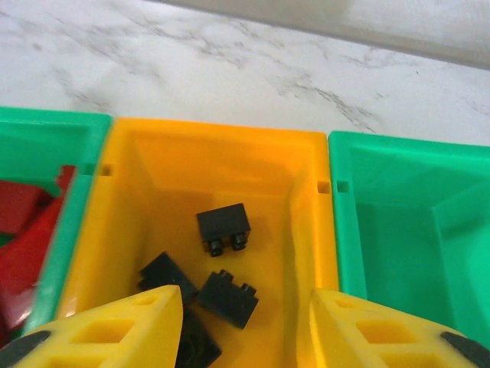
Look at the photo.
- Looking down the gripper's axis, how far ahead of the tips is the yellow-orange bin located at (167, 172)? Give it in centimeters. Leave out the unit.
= 11.7
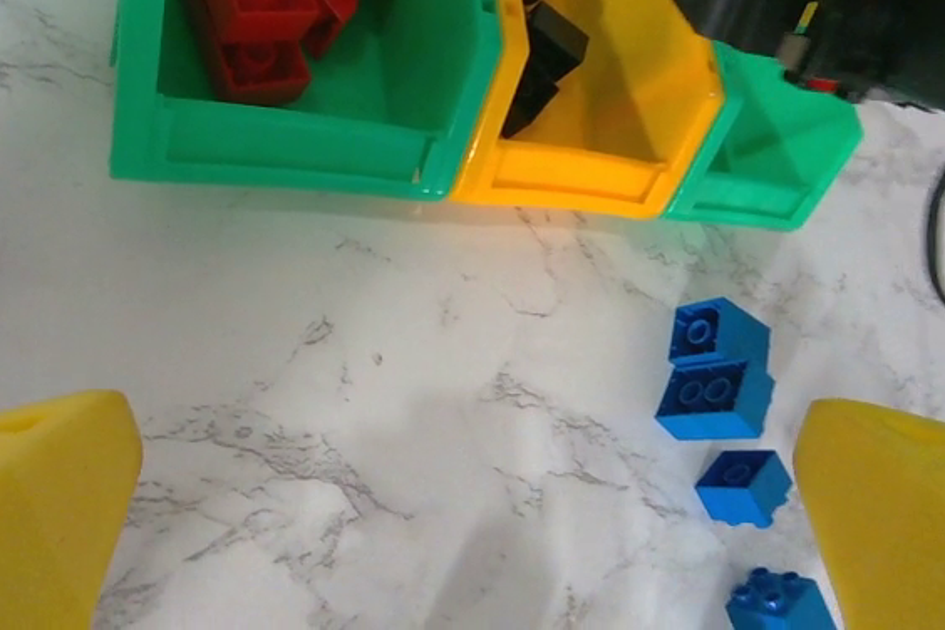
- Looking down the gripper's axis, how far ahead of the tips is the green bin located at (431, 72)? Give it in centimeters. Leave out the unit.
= 18.6
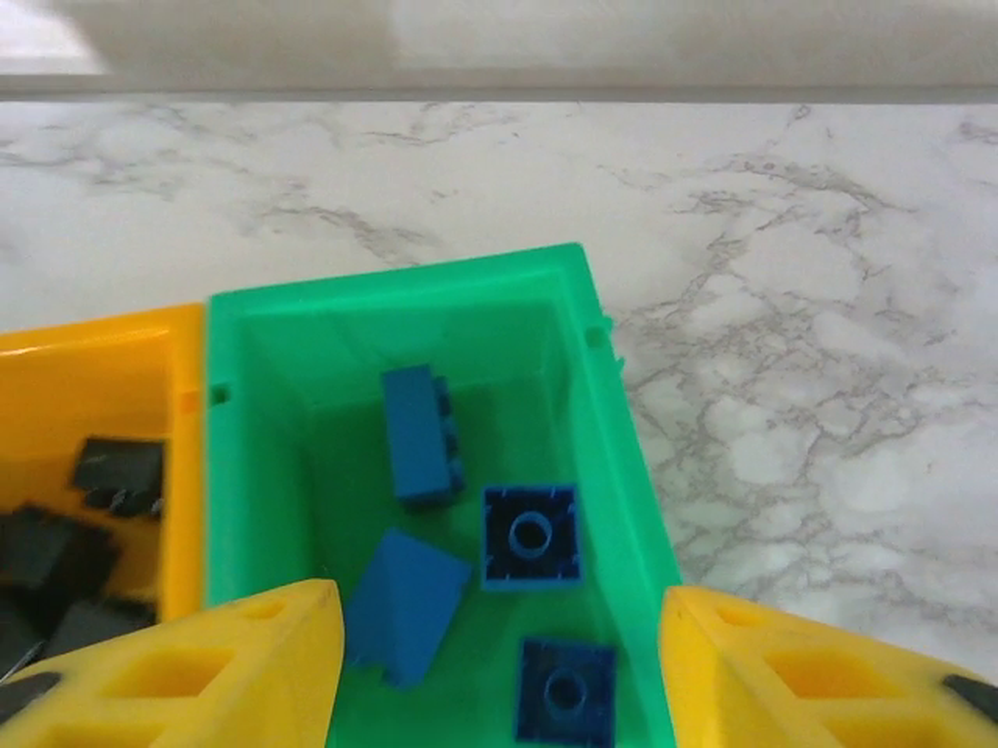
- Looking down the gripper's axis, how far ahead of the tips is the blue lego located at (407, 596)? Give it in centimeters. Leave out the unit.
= 7.9
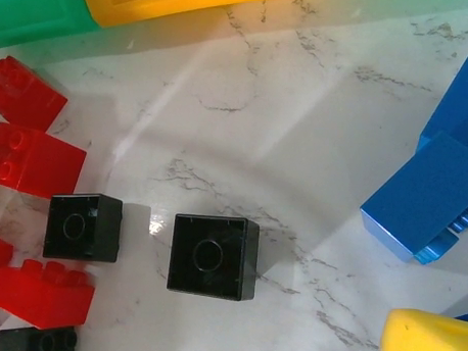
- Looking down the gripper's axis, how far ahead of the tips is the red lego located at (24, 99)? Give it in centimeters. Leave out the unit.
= 16.5
